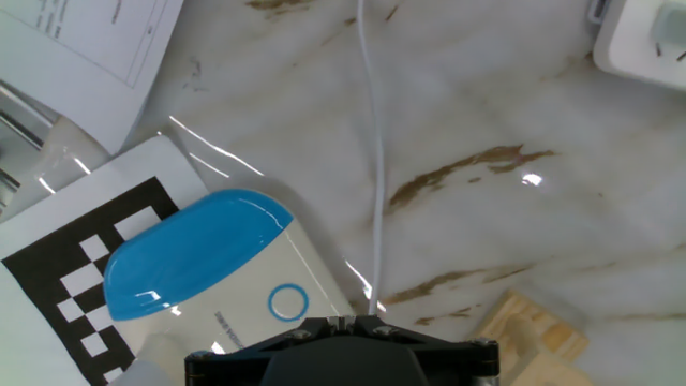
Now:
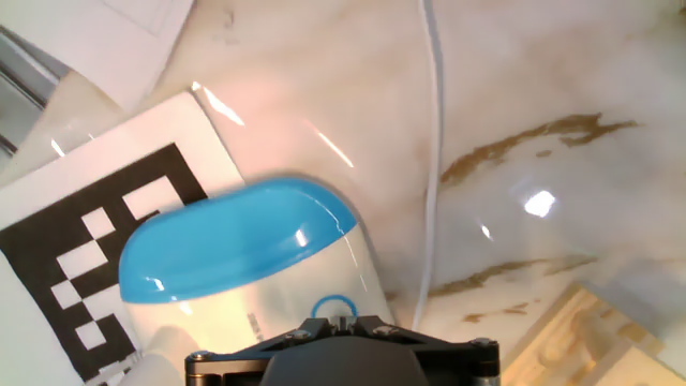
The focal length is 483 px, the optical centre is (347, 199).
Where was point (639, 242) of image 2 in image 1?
[563, 253]
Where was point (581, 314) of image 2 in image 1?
[513, 318]
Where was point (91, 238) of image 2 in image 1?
[89, 261]
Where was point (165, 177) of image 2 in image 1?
[150, 206]
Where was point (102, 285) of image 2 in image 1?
[101, 300]
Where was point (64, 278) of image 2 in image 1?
[68, 296]
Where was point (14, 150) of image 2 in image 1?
[18, 186]
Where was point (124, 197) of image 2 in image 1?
[116, 225]
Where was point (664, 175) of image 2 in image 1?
[581, 195]
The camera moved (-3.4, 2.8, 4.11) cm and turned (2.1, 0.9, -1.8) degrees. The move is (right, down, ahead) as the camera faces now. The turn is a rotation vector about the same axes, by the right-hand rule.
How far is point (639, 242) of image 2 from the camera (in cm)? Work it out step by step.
Same point in image 1: (563, 253)
Lens distortion: small
With the camera's turn undone = (563, 253) rotated by (-2.1, -0.9, 1.8) degrees = (553, 277)
Disparity in x = 553 - 639 = -86 px
Pixels from centre = 553 - 347 = 206 px
Depth = (focal length * move right - pixels from centre * move ahead) / disparity = (483 * (-3.4) - 206 * 4.11) / (-86) = (-1642.2 - 846.66) / (-86) = -2488.86 / (-86) = 28.9 cm
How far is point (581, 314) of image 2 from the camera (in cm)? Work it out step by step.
Same point in image 1: (513, 318)
Lens distortion: small
With the camera's turn undone = (513, 318) rotated by (-2.1, -0.9, 1.8) degrees = (502, 341)
Disparity in x = 502 - 581 = -79 px
Pixels from centre = 502 - 347 = 155 px
Depth = (focal length * move right - pixels from centre * move ahead) / disparity = (483 * (-3.4) - 155 * 4.11) / (-79) = (-1642.2 - 637.05) / (-79) = -2279.25 / (-79) = 28.9 cm
